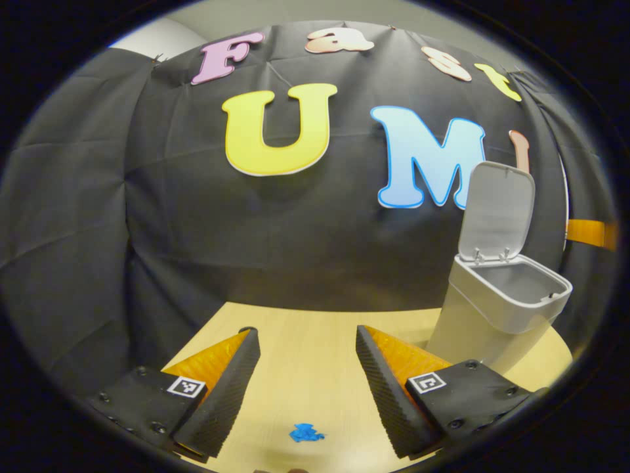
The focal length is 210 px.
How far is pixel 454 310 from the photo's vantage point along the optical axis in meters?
0.321

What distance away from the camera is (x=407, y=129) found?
496mm

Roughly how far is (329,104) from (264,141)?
0.239 m

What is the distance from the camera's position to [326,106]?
518mm

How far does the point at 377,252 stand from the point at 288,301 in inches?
13.26

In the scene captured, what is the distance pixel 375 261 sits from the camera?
1.986 ft

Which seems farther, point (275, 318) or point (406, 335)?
point (275, 318)

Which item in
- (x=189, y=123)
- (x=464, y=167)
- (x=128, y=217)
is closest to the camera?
(x=464, y=167)

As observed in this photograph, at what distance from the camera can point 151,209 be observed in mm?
634

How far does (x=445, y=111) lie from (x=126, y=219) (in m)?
1.328

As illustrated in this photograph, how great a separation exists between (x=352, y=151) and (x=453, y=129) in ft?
1.154

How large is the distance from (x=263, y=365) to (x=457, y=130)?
930mm

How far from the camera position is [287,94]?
0.522 meters

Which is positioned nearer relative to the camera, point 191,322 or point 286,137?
point 286,137

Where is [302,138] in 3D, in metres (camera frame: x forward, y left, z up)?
(0.541, 0.033, 0.317)

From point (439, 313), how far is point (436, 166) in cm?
54.8

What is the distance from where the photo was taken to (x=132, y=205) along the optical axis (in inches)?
25.16

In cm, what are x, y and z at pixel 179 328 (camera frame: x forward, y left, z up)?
(74.1, 62.7, -48.4)

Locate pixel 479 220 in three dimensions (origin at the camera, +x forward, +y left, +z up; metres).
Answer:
(0.310, -0.315, 0.037)

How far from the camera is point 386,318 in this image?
2.020 ft

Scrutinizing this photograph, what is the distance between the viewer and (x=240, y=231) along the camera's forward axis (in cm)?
61.8

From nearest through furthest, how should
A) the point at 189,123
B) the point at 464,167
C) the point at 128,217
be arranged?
the point at 464,167 < the point at 189,123 < the point at 128,217
